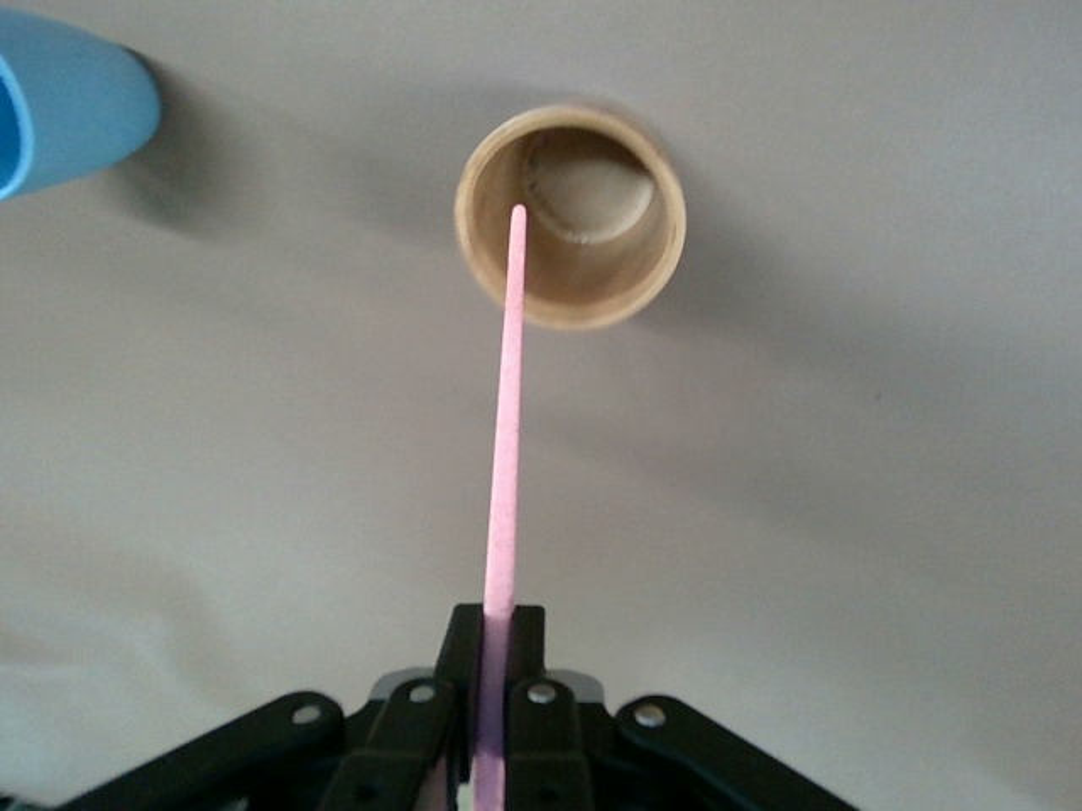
* **the tan cup at (x=595, y=181) span across:** 3 inches
* **3D distance between the blue cup at (x=80, y=105) and the tan cup at (x=595, y=181):** 9 inches
* **the pink stick at (x=491, y=722) camera depth:** 5 inches
* **the tan cup at (x=595, y=181) camera range:** 13 inches
* **the blue cup at (x=80, y=105) z distance from camera:** 12 inches
